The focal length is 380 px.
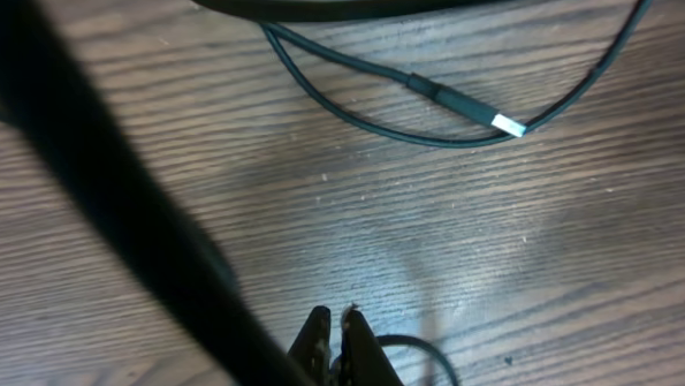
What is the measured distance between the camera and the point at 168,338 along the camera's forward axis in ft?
0.636

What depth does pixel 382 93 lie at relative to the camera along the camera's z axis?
0.518ft

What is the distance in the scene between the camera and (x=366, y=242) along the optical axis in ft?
0.581

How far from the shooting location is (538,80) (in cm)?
15.5

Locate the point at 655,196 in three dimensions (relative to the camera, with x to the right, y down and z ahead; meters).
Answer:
(0.142, 0.002, 0.168)

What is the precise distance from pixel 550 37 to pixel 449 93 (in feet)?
0.149

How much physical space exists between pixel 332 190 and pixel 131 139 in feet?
0.301

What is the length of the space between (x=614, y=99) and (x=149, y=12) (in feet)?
0.644

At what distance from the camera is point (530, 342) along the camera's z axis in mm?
190

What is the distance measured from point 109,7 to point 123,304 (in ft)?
0.455

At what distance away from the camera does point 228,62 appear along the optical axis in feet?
0.511

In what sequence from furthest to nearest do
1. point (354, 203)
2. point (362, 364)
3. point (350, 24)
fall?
point (354, 203)
point (350, 24)
point (362, 364)

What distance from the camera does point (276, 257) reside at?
18.0 centimetres

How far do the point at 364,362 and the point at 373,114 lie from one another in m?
0.115

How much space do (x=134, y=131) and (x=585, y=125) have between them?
7.74 inches

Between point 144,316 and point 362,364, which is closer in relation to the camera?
point 362,364

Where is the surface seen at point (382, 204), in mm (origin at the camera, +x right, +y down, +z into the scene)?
(18, 5, 172)

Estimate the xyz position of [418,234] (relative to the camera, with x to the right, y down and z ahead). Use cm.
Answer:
(3.6, 1.9, 17.5)

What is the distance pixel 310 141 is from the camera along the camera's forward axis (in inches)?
6.46

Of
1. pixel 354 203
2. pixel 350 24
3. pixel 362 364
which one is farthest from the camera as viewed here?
pixel 354 203

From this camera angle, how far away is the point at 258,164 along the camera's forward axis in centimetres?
16.7

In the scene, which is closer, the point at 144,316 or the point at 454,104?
the point at 454,104
